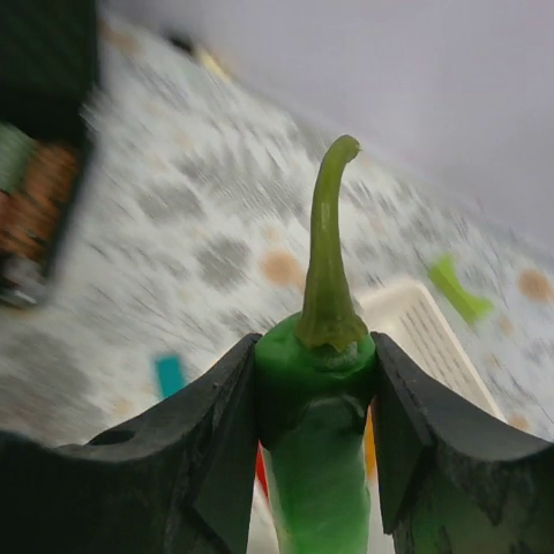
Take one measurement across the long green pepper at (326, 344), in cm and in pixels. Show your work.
Physical size: about 2.9 cm
Edge pixels: (256, 344), (374, 344)
Size in the image = 374 - 256 = 118 px
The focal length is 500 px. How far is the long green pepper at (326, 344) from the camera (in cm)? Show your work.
Depth = focal length * physical size / size in the image = 500 * 2.9 / 118 = 12.3 cm
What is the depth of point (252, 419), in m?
0.12
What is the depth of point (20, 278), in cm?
45.8
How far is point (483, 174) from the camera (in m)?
0.56
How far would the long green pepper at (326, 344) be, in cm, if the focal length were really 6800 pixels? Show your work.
Depth = focal length * physical size / size in the image = 6800 * 2.9 / 118 = 167.1 cm
